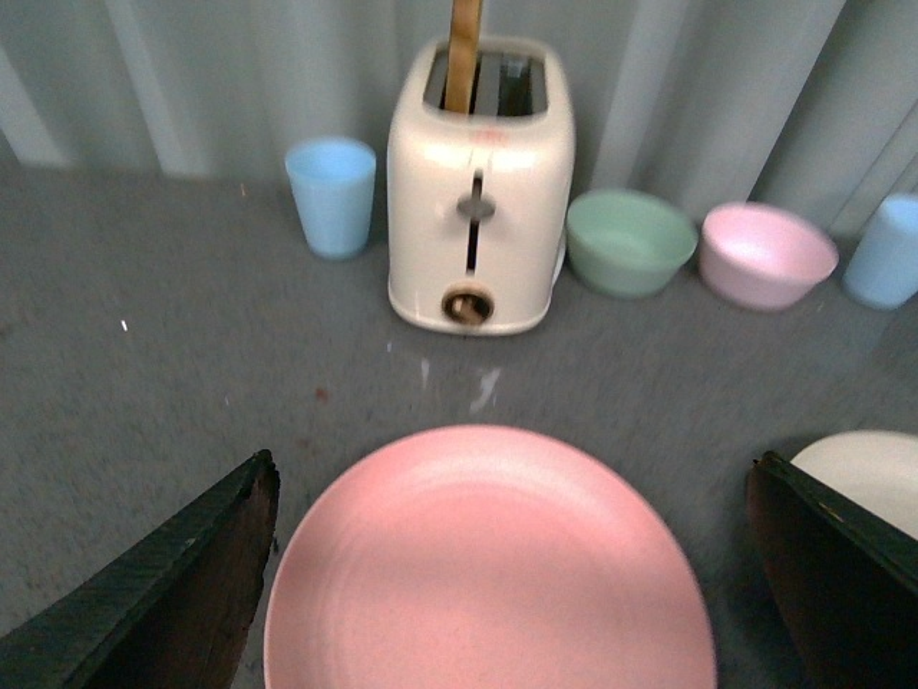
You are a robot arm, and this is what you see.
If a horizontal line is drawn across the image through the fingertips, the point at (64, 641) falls below it.
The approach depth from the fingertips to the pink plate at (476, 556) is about 6.3 in.
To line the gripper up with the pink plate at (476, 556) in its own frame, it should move 0.1 in right and 8.3 in down.
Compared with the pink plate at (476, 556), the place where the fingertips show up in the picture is higher.
